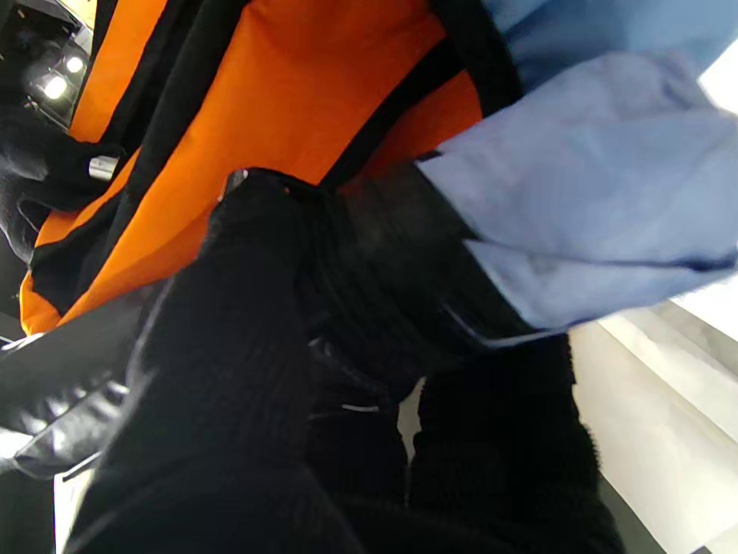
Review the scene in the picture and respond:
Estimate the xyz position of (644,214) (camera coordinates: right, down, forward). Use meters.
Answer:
(0.048, -0.011, 0.076)

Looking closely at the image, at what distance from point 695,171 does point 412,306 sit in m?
0.054

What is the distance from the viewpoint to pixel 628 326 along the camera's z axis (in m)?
0.588

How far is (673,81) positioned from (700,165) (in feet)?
0.051

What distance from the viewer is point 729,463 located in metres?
0.479

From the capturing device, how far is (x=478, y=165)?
0.270 feet

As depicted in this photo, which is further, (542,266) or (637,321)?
(637,321)

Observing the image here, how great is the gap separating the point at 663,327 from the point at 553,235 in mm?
606

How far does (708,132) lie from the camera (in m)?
0.073

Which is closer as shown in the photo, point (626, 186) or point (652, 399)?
point (626, 186)

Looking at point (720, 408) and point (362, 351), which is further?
point (720, 408)

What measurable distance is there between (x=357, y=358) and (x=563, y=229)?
4.9 cm

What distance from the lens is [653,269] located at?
0.079m

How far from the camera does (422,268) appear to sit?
0.272ft

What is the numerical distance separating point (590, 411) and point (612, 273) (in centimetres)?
58.7

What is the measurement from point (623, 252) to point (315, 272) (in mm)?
58

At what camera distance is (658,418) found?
53.3 cm

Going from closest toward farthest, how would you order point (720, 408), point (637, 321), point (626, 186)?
point (626, 186) < point (720, 408) < point (637, 321)

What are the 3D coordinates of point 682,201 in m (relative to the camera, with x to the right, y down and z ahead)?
(0.054, -0.013, 0.075)

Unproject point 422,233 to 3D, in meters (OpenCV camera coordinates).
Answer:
(0.010, -0.008, 0.082)

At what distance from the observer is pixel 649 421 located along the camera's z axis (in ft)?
1.759

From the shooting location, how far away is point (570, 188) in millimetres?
77

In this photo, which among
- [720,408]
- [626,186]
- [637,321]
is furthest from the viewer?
[637,321]
